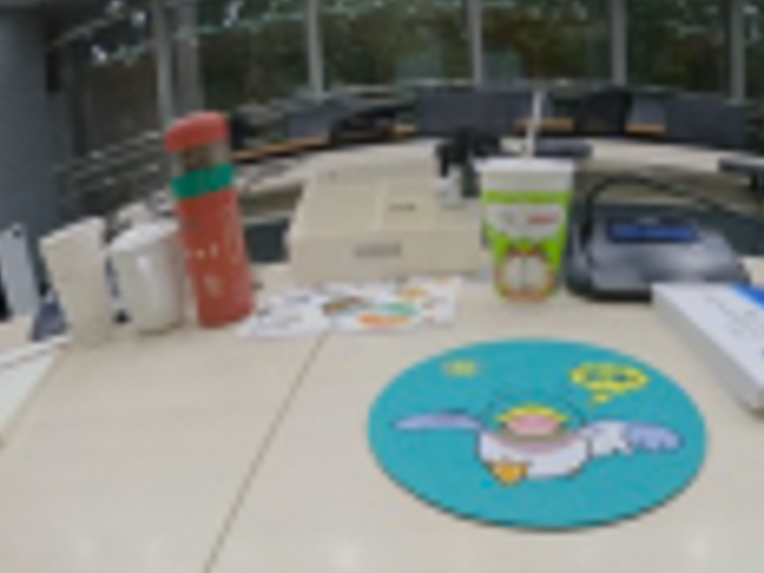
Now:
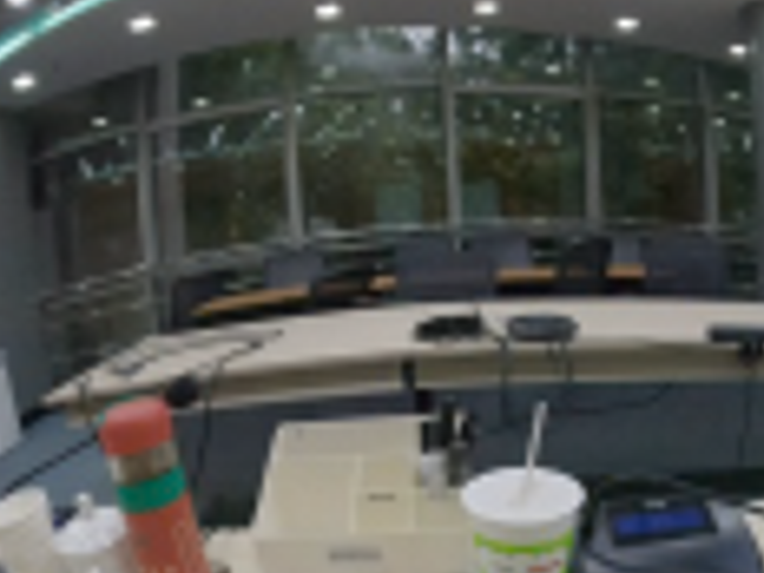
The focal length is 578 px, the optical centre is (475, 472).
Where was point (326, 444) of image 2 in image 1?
[355, 178]
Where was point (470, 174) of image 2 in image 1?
[494, 44]
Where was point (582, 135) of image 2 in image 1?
[608, 9]
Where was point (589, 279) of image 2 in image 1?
[608, 130]
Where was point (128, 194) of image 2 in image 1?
[143, 71]
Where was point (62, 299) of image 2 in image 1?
[78, 171]
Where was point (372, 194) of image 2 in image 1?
[391, 62]
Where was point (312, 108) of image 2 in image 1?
out of view
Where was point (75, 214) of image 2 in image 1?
[88, 97]
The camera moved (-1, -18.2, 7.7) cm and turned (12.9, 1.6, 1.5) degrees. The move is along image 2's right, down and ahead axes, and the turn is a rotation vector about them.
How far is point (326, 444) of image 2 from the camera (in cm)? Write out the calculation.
Match in image 1: (355, 178)
Lens distortion: too large to triangulate
Depth by eye ≈ 63.9 cm
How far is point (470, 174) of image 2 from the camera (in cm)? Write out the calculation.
Match in image 1: (494, 44)
Lens distortion: too large to triangulate
Depth by eye ≈ 466.3 cm
